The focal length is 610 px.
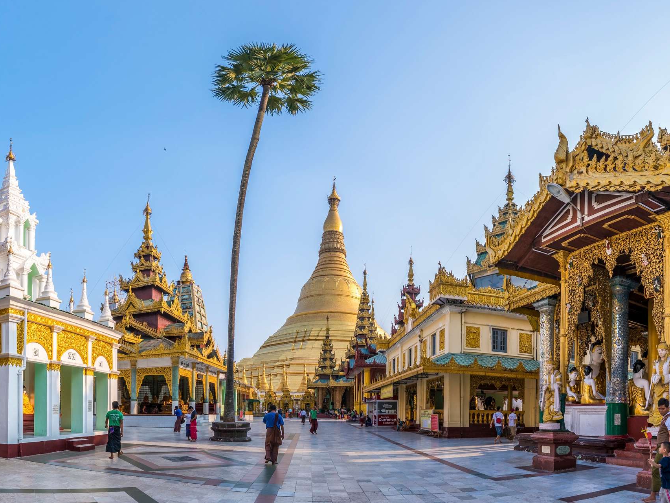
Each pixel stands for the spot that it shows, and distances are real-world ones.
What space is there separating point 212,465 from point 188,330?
1140 inches

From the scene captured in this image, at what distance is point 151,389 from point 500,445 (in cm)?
2440

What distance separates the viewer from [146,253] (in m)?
45.2

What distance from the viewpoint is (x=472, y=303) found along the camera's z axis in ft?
92.8

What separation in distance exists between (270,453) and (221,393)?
34.6m

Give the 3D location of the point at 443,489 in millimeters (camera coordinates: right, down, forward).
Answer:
(1963, 4299, 11118)

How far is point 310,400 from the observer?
212ft

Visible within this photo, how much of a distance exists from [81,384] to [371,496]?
11.8 metres

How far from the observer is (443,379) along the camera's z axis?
96.0ft

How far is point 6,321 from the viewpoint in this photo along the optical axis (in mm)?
15309

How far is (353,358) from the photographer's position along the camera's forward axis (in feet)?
201

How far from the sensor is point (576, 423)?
1600 cm

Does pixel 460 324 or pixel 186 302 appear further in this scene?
pixel 186 302

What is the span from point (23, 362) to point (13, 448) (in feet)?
6.87

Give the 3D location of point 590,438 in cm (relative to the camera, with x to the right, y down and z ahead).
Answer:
(625, 458, 1510)

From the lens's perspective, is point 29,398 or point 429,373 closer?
point 29,398

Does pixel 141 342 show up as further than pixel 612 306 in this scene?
Yes

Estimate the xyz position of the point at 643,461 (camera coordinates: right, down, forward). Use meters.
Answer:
(5.98, 4.07, 11.94)

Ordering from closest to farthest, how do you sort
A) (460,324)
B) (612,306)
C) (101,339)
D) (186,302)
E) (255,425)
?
(612,306), (101,339), (460,324), (255,425), (186,302)

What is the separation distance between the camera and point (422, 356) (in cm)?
2837

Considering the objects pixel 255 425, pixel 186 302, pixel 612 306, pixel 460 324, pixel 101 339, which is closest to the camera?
pixel 612 306

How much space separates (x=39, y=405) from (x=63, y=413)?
5.75m

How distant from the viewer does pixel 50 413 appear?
54.7ft
